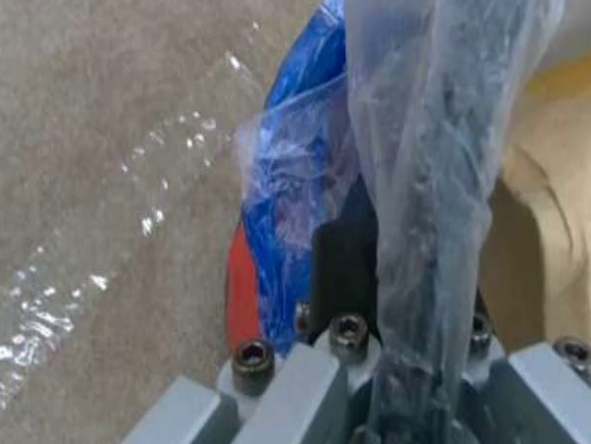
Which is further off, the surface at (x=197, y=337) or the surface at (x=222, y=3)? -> surface at (x=222, y=3)
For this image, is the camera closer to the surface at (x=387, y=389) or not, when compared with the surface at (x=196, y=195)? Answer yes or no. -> yes
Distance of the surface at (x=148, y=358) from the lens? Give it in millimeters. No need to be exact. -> 322
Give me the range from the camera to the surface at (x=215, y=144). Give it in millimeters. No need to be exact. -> 382
